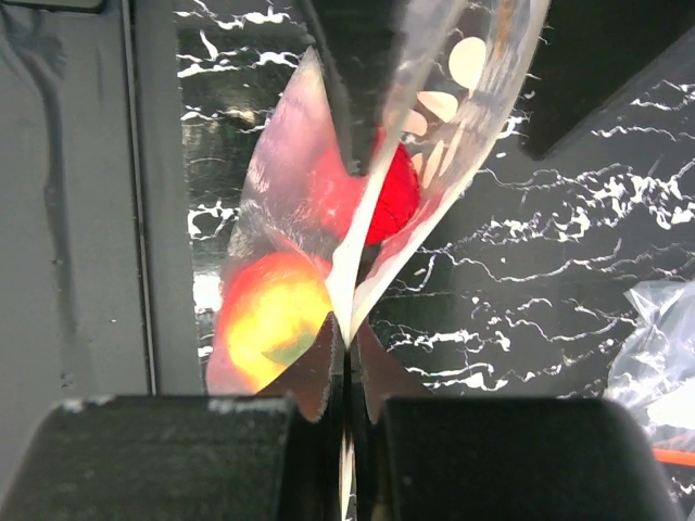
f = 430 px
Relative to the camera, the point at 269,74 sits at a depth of 35.5 cm.
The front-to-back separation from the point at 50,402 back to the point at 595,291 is 12.5 cm.
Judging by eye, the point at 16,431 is 31.9 cm from the camera.
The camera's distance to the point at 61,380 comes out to 32.5 cm.
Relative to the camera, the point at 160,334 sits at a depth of 34.6 cm.
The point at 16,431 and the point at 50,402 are 3.1 cm apart.
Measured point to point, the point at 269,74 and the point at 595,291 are 39.0 cm apart.
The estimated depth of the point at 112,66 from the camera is 32.4 cm.
